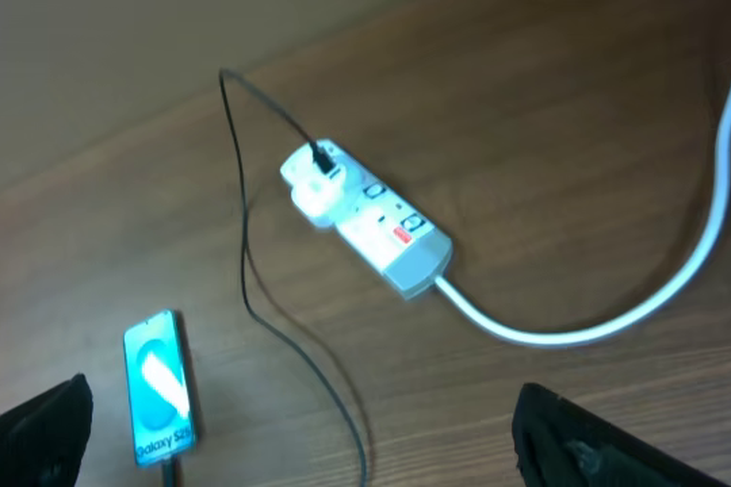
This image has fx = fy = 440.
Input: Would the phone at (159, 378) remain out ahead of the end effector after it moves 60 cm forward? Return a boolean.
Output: False
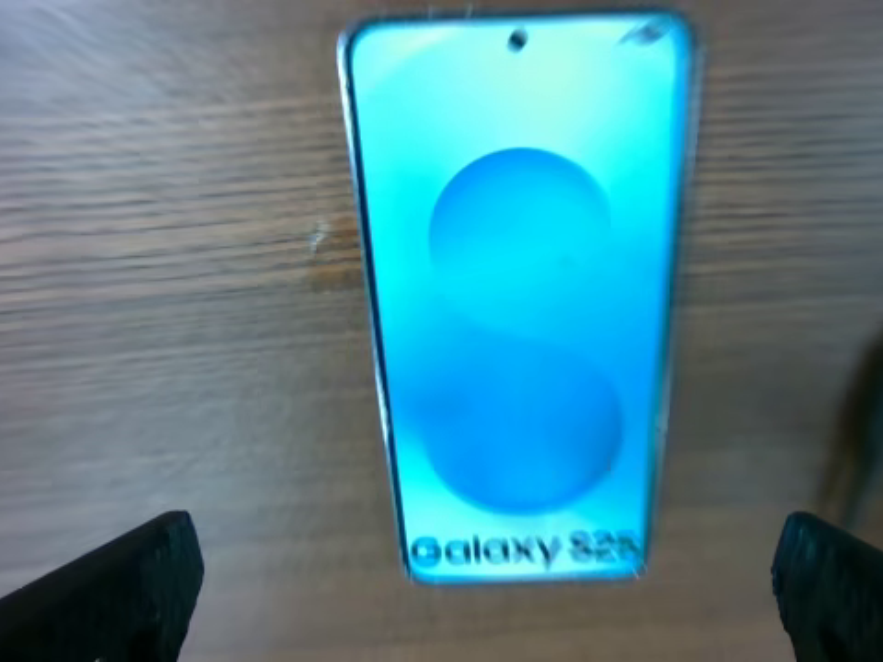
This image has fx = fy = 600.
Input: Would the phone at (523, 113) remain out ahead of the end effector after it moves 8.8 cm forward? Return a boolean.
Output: False
